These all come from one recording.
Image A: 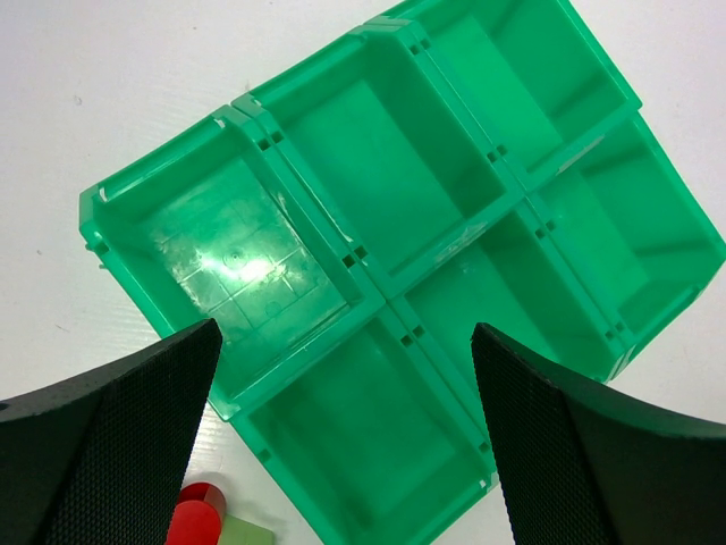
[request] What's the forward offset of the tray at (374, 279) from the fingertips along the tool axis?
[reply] 9.3 cm.
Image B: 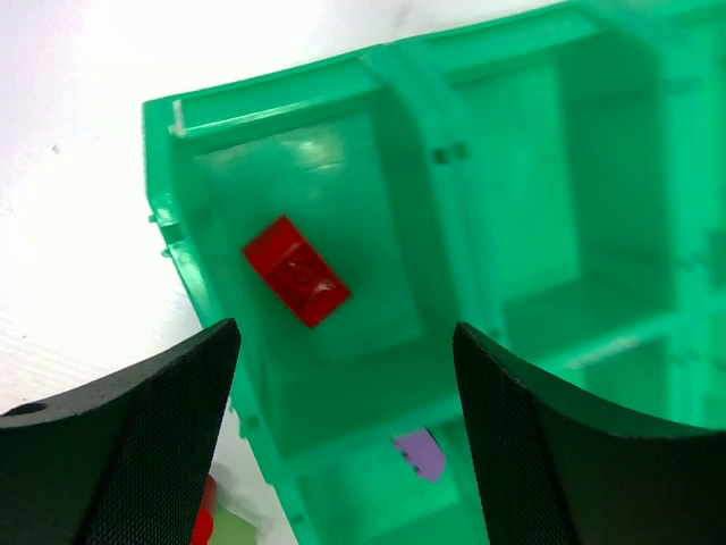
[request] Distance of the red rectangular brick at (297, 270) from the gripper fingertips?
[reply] 9.9 cm.
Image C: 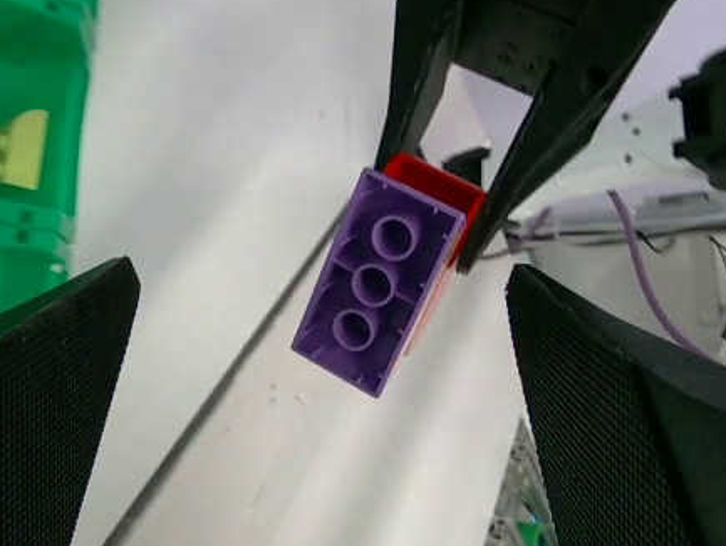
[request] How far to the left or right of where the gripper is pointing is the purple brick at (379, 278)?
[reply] 1.6 cm right.
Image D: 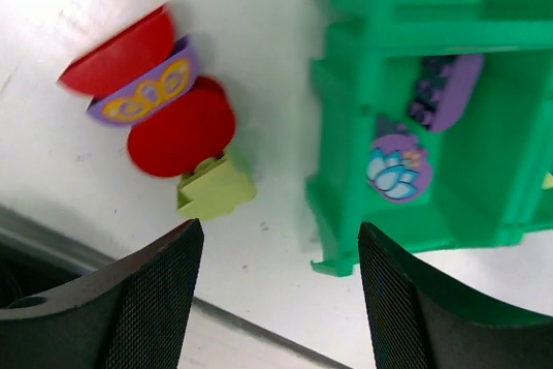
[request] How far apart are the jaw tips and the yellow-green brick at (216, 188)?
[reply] 9.1 cm.
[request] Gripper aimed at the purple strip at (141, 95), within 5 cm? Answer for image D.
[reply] No.
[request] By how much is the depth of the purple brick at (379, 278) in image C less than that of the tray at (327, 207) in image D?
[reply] 6.5 cm.
